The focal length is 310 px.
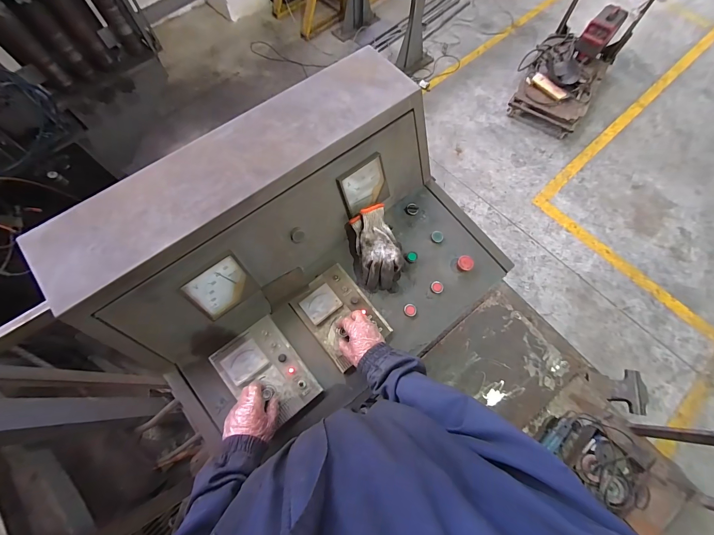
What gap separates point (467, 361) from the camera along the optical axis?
144.8cm

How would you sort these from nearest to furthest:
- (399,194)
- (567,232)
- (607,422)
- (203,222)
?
(203,222), (399,194), (607,422), (567,232)

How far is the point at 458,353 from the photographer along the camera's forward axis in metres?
1.44

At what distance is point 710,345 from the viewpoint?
187.4cm

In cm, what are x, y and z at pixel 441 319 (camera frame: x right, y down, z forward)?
(20.8, 12.9, 76.3)

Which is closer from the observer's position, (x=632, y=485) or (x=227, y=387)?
(x=227, y=387)

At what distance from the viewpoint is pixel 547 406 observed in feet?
4.48

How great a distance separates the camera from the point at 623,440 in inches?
50.67

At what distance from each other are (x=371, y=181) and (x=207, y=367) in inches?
21.30

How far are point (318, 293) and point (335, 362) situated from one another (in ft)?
0.52

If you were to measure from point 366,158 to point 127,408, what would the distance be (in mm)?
1195

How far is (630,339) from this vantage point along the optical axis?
2011 millimetres

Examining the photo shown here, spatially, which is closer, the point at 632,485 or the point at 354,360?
the point at 354,360

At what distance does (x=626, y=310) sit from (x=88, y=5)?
396.5 cm

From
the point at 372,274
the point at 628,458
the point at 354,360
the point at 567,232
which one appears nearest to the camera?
the point at 354,360

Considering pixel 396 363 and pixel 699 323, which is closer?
pixel 396 363

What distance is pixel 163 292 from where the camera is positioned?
1.761 ft

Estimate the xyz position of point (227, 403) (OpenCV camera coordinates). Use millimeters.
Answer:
(-264, 275, 628)

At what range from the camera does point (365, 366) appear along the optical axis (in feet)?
1.92

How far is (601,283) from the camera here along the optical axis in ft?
7.28

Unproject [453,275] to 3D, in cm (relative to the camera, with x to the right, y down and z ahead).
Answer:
(24.6, 2.0, 79.2)

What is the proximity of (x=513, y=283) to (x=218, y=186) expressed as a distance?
90.34 inches

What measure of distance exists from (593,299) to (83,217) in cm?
271.2
